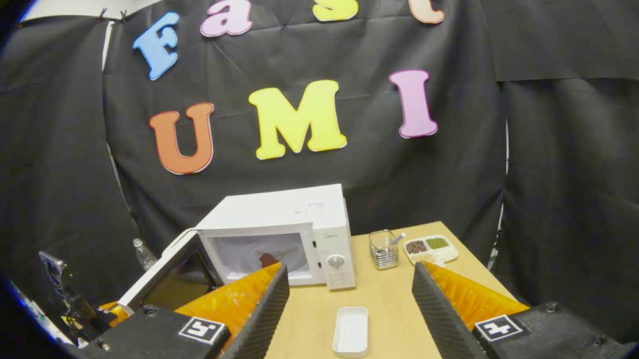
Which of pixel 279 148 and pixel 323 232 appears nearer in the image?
pixel 323 232

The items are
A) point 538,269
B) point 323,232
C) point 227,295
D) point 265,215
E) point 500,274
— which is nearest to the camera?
point 227,295

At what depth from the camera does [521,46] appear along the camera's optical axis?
611 millimetres

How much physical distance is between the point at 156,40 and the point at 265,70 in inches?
23.34

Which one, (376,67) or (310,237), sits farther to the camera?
(376,67)

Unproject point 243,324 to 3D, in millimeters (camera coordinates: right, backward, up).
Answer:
(-32, -83, -67)

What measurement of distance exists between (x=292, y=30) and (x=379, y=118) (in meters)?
0.55

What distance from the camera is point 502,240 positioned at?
1041 millimetres

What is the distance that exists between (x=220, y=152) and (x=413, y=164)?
0.80 metres

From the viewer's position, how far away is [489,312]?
0.07 metres

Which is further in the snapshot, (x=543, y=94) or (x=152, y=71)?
(x=152, y=71)

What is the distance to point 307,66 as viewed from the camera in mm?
895

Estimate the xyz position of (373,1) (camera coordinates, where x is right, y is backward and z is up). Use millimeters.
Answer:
(208, -779, 852)

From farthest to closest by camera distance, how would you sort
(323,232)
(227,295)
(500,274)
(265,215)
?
(500,274) → (265,215) → (323,232) → (227,295)

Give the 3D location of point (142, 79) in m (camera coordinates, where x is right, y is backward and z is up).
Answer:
(-0.829, -0.847, 0.502)

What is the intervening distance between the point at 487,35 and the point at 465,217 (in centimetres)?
99.1

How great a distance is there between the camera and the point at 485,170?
0.95 metres

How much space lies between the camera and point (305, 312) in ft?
1.86

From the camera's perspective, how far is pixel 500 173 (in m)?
0.95

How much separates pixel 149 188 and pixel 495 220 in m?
1.71

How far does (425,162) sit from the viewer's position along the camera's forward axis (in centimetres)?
96.7

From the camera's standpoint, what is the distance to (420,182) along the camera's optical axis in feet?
3.25

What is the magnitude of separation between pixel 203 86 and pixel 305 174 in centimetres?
60.6
